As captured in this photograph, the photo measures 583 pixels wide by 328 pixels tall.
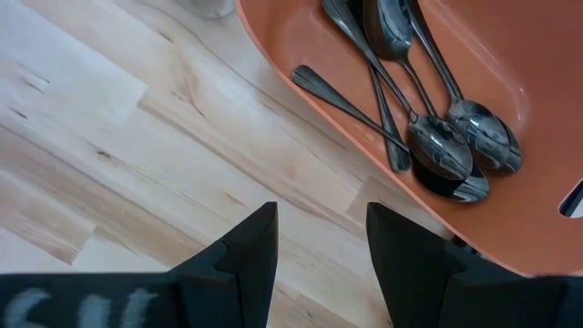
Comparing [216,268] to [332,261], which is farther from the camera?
[332,261]

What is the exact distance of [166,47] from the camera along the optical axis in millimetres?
261

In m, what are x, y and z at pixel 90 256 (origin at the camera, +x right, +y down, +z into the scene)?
(-0.186, 0.083, 0.265)

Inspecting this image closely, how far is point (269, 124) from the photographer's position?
272 millimetres

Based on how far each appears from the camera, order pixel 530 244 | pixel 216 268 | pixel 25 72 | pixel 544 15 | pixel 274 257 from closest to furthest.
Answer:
pixel 216 268
pixel 274 257
pixel 530 244
pixel 544 15
pixel 25 72

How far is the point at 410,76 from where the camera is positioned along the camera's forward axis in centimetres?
27.8

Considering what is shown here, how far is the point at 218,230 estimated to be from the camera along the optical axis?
0.896 feet

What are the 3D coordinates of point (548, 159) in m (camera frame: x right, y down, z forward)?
(0.215, -0.005, 0.248)

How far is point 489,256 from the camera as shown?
7.25 inches

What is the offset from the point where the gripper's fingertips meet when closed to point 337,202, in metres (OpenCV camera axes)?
(0.029, 0.017, 0.172)

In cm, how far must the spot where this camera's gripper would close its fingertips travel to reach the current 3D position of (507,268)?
14.5

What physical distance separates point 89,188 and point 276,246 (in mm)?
237

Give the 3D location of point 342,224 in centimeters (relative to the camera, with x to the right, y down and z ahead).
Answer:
(4.4, 5.6, 28.2)

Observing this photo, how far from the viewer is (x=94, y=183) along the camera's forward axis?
0.859 ft

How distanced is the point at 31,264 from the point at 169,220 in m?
0.13

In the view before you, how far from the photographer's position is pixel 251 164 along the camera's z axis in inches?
10.73

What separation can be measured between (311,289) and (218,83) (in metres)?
0.21

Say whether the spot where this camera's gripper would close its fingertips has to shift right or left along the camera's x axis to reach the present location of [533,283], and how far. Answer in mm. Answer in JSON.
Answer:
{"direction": "right", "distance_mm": 22}

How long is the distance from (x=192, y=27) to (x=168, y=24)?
2.1cm

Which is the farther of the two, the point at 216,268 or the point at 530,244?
the point at 530,244

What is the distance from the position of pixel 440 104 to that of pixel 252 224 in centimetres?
25.9

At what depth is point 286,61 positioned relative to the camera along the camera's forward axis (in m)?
0.27

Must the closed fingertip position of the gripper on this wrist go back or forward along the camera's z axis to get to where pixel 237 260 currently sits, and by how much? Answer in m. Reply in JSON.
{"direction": "back", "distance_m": 0.045}

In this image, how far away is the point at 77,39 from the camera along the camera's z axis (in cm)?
25.4

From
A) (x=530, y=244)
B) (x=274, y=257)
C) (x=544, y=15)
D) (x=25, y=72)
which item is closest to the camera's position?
(x=274, y=257)

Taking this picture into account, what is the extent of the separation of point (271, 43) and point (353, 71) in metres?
0.08
